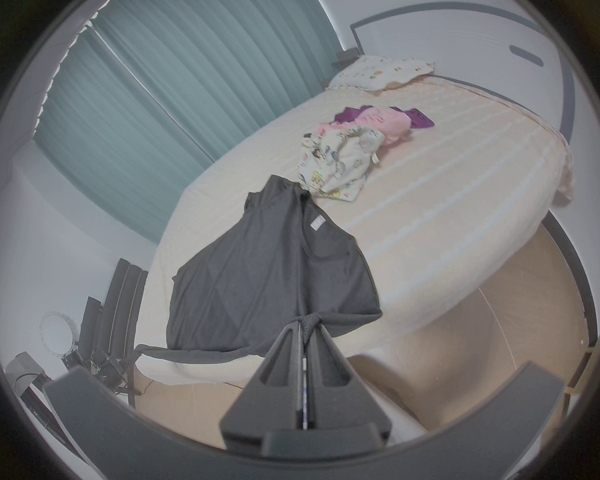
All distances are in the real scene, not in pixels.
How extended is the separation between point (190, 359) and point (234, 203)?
20.38 inches

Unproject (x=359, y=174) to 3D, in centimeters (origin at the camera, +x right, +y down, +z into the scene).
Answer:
(13.1, -14.4, 32.9)

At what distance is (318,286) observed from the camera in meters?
0.27

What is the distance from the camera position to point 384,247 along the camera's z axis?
0.26 m

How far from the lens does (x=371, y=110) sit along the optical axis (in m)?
0.35

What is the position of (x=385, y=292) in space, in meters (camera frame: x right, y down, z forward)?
(0.130, 0.079, 0.222)

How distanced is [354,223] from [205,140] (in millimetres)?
1713

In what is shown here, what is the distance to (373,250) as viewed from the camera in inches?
10.36

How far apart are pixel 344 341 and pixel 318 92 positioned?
191.2 centimetres

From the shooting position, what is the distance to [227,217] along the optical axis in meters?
0.55

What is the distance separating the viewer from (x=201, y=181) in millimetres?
1097

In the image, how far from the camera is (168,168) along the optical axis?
1.36m

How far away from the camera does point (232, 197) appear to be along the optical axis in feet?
2.02

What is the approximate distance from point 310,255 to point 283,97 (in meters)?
1.64

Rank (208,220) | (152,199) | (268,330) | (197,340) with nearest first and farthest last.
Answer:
1. (268,330)
2. (197,340)
3. (208,220)
4. (152,199)

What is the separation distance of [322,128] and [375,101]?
365 mm

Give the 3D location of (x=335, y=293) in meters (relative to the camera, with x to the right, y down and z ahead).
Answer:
(0.057, 0.085, 0.250)

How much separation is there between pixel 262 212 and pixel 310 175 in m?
0.17

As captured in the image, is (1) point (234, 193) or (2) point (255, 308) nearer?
(2) point (255, 308)

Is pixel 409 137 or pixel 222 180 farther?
pixel 222 180

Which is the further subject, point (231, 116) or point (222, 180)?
point (231, 116)

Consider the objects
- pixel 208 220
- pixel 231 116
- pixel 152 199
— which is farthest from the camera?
pixel 152 199

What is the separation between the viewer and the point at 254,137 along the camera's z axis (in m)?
1.04
